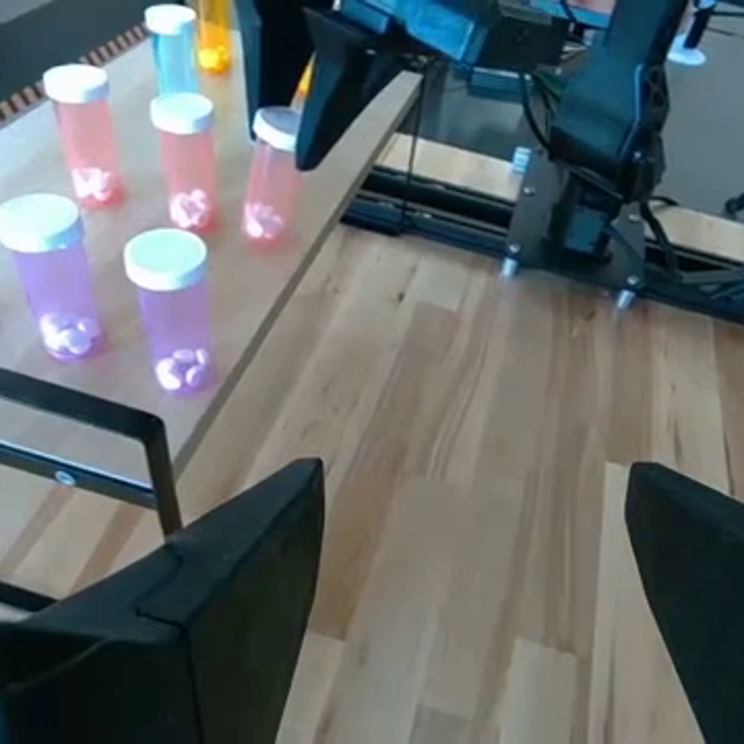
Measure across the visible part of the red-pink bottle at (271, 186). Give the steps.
Physical span ≈ 6.6 cm
Edges: (265, 243), (282, 106)
Span in the image = √((282 − 265)² + (243 − 106)²) = 138 px
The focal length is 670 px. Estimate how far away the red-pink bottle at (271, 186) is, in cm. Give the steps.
Depth = focal length × physical span ÷ span in the image = 670 × 6.6 ÷ 138 = 32.0 cm
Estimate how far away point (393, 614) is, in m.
0.370
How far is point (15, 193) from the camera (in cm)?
34.1
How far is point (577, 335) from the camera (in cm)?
56.0
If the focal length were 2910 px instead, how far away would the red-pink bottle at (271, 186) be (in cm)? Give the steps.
Depth = focal length × physical span ÷ span in the image = 2910 × 6.6 ÷ 138 = 139.2 cm
